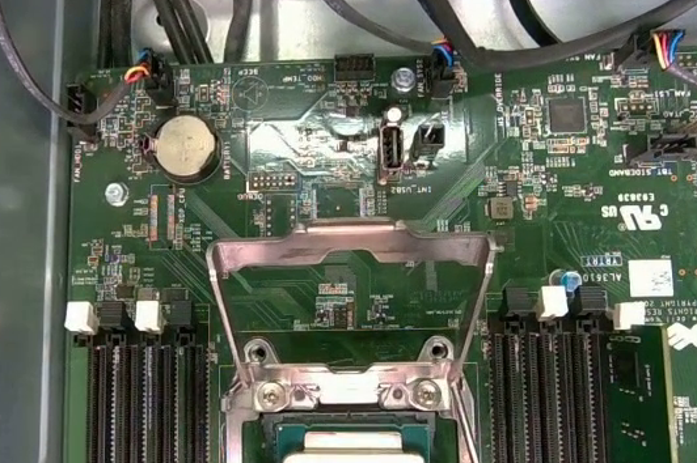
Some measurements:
<question>Edge to edge, how wide is the chip at column 567, row 113?</question>
<answer>0.011 m</answer>
